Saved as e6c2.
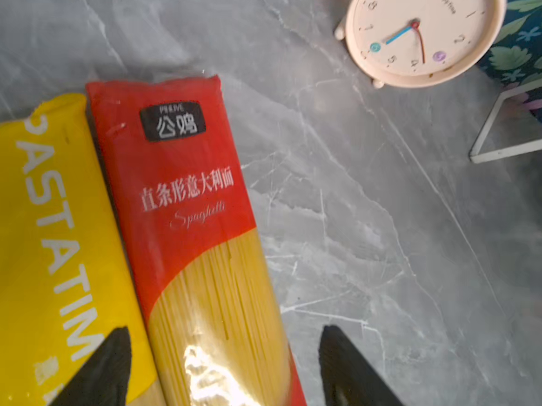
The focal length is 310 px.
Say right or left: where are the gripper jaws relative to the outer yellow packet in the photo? right
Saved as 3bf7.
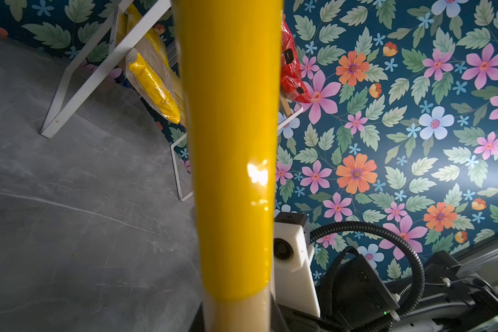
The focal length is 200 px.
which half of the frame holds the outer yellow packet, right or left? left
